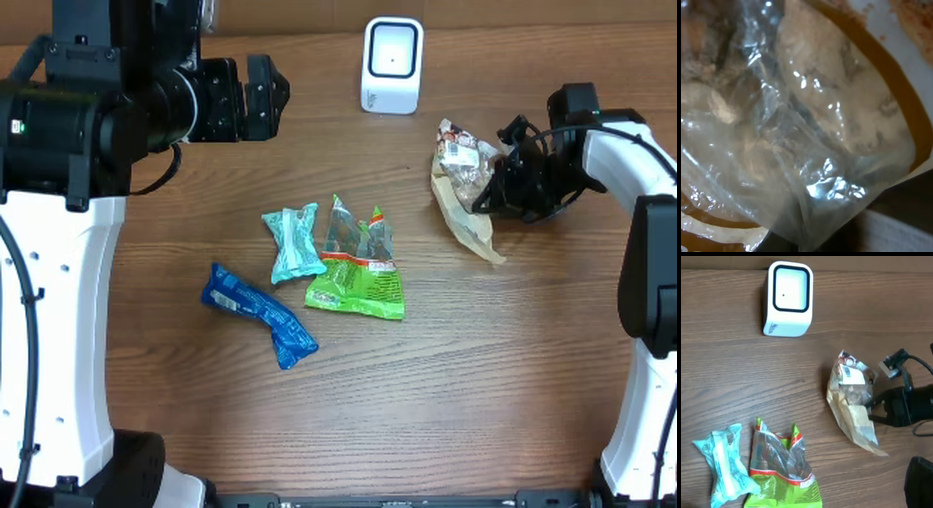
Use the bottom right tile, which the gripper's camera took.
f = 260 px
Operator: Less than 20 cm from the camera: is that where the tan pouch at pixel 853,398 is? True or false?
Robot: false
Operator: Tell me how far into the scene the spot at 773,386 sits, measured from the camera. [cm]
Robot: 50.1
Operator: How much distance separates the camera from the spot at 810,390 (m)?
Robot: 0.531
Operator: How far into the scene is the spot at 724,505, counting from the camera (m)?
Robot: 0.414
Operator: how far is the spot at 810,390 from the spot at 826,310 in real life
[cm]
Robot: 19.5
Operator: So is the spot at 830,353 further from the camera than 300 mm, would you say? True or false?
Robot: true
